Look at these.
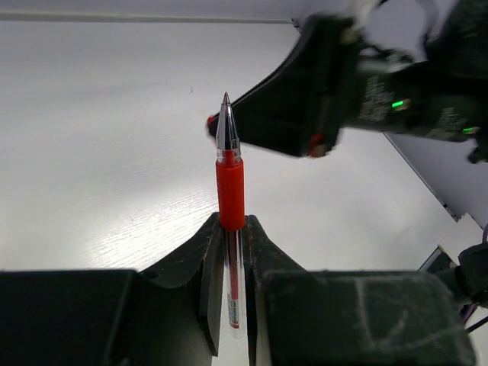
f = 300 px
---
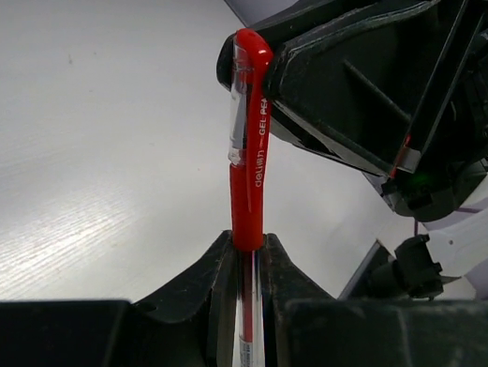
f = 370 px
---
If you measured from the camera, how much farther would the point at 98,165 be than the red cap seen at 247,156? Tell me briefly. by 34.7 centimetres
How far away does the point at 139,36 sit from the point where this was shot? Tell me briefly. It's roughly 62.4 centimetres from the lens.
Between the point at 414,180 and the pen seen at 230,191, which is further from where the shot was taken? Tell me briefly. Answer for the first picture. The point at 414,180, I'd say.
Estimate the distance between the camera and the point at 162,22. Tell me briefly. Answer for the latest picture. Approximately 68.2 centimetres.
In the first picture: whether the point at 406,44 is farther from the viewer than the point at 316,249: yep
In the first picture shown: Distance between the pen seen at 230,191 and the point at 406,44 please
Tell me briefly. Around 81.2 centimetres, point to point.
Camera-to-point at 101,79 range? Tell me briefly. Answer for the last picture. Around 53.1 centimetres.
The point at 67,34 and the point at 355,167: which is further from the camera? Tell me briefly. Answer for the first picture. The point at 355,167 is further.
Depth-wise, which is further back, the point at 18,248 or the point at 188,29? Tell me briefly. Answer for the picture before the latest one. the point at 188,29
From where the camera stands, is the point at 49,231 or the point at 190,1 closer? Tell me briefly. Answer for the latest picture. Closer: the point at 49,231
